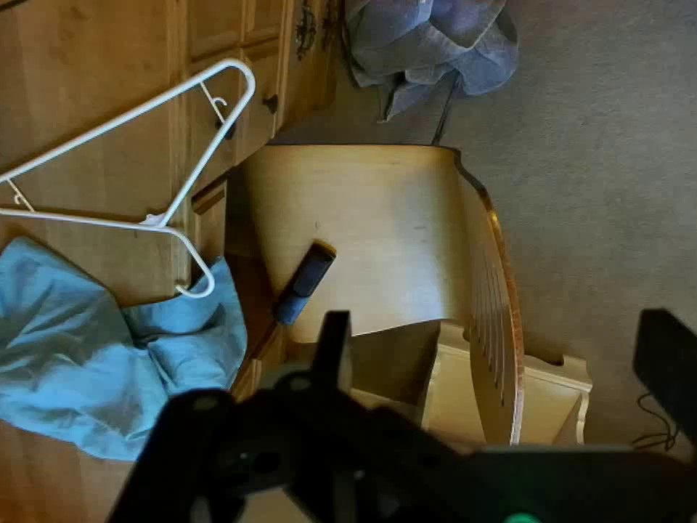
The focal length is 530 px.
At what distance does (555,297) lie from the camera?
56.35 inches

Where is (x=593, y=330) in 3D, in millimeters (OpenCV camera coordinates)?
(692, 194, 1448)

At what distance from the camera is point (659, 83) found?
3.695 ft

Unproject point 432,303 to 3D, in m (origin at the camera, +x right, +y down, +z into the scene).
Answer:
(0.172, 0.085, 1.076)

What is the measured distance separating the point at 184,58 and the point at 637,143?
40.99 inches

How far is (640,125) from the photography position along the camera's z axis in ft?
3.862

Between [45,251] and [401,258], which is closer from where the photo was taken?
[45,251]

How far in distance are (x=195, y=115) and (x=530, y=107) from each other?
0.849 metres

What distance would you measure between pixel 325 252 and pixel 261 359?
1.092 feet

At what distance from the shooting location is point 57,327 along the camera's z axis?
2.662ft

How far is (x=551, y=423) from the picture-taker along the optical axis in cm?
143.6

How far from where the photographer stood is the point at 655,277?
4.373 ft

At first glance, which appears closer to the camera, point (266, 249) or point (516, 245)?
point (266, 249)

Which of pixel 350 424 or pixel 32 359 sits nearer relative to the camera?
pixel 350 424

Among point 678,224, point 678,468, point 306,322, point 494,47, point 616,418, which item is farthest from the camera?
point 616,418

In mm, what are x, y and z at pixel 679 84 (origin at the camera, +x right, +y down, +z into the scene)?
(729, -391, 1118)

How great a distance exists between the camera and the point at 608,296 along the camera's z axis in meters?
1.390

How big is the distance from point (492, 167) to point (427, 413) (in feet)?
2.195

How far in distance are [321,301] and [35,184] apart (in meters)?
0.557

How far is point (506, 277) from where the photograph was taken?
0.553 m

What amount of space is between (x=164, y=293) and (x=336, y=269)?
1.273 feet

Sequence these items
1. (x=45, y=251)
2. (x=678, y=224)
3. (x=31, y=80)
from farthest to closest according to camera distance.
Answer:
(x=678, y=224) → (x=45, y=251) → (x=31, y=80)

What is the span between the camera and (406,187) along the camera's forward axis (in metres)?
0.977
